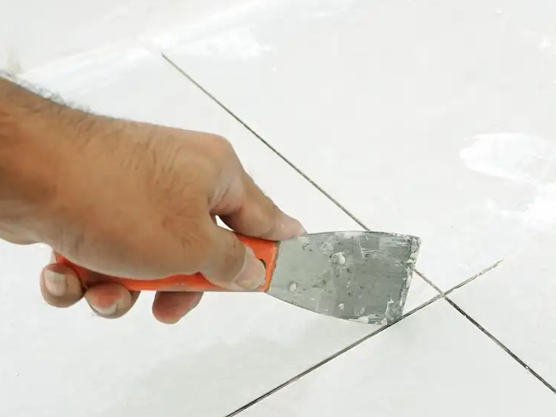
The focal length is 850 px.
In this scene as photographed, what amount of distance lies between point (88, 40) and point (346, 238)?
65 cm

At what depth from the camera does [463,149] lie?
3.04 ft

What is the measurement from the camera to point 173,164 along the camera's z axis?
562mm

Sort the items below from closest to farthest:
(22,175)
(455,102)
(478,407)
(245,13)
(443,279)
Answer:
(22,175), (478,407), (443,279), (455,102), (245,13)

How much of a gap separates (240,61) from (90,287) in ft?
1.87

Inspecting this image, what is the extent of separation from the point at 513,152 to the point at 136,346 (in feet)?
1.47

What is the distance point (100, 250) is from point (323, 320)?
290 mm

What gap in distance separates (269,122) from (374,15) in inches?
11.0

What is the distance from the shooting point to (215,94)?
42.7 inches

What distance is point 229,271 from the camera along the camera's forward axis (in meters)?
0.59

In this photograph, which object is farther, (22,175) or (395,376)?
(395,376)

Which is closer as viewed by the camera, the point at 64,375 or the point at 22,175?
the point at 22,175

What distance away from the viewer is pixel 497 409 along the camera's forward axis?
26.1 inches

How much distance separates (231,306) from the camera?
802 millimetres

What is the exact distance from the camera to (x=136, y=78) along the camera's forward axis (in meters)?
1.14

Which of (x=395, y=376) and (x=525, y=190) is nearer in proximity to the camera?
(x=395, y=376)

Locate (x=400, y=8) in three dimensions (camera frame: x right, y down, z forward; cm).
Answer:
(17, -28, 120)

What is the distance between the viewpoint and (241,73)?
112cm

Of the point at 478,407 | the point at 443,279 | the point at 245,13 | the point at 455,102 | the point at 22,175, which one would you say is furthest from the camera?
the point at 245,13

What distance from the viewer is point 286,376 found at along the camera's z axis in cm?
72

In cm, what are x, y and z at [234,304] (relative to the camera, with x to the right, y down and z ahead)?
(-4, 9, 80)

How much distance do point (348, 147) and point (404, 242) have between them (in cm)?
29

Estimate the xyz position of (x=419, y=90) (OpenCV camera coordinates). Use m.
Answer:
(0.17, -0.14, 1.03)
